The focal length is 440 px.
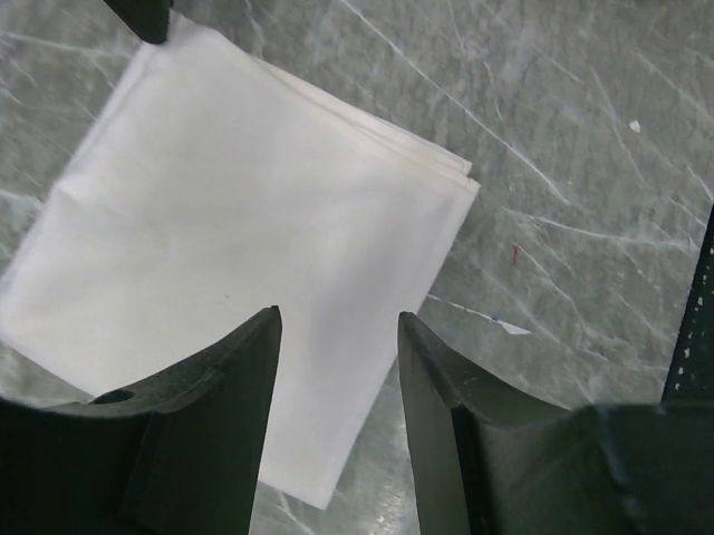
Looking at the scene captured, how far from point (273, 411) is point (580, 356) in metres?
0.211

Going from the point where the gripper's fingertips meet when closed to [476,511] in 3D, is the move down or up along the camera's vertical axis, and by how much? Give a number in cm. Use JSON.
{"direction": "down", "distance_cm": 1.7}

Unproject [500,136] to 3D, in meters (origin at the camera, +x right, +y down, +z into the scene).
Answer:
(0.104, -0.096, 0.313)

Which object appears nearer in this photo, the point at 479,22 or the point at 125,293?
the point at 125,293

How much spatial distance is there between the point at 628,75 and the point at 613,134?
1.94 inches

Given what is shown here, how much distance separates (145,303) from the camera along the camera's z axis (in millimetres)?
285

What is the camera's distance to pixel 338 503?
0.916 feet

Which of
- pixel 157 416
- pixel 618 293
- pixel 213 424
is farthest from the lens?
pixel 618 293

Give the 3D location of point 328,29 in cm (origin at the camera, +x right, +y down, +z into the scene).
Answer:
(-1.9, -17.4, 31.4)

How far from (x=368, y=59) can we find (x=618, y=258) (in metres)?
0.229

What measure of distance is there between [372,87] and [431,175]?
0.251ft

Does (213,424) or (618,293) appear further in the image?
(618,293)

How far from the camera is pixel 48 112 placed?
0.294m

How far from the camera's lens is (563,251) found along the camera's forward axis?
30.7cm

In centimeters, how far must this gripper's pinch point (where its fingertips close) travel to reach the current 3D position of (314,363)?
14.4

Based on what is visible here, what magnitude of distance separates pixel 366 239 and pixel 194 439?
0.764 ft

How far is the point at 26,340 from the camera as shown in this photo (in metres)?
0.277

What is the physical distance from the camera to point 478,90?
1.036 feet

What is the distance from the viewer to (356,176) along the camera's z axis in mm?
303

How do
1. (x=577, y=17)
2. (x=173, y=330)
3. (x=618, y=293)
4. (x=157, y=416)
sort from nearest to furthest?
(x=157, y=416) < (x=173, y=330) < (x=618, y=293) < (x=577, y=17)

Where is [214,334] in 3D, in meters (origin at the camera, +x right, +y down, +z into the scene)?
(-0.092, 0.042, 0.285)

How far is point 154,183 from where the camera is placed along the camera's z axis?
294 millimetres

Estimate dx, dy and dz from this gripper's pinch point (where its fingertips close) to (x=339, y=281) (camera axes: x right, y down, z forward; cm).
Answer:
(-0.5, -1.0, 14.4)

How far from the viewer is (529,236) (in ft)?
1.005

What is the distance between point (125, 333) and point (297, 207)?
139mm

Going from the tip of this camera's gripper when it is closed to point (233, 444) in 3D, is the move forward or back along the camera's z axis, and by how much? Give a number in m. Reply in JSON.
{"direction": "back", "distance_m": 0.053}
